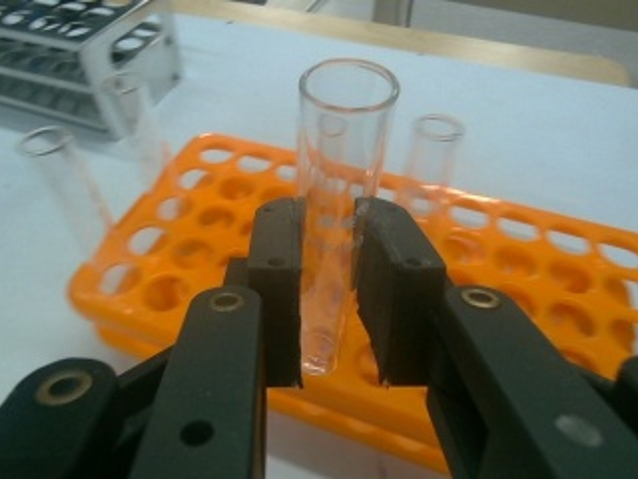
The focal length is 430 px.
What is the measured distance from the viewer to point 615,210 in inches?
11.30

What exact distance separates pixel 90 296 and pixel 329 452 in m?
0.119

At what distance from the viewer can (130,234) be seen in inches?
7.62

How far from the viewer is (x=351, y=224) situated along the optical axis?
0.294ft

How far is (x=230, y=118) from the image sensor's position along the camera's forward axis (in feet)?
1.110

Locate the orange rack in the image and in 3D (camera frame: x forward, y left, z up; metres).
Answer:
(563, 290), at (0.193, -0.106, -0.022)

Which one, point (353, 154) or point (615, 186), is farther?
point (615, 186)

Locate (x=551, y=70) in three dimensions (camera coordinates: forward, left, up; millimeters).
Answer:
(444, -232, 169)

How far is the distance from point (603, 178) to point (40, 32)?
388mm

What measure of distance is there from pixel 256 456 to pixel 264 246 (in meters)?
0.044

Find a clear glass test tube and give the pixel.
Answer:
(333, 200)

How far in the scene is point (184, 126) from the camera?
33.0 cm

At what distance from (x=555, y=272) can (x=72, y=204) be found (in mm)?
273

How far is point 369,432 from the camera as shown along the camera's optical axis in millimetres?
168

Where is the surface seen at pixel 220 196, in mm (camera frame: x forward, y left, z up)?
(211, 49, 21)

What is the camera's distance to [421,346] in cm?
8.4

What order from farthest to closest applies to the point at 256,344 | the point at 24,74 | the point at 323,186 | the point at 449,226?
the point at 24,74 > the point at 449,226 > the point at 323,186 > the point at 256,344

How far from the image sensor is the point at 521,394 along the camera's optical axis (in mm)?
55

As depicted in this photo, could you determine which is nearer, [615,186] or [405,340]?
[405,340]
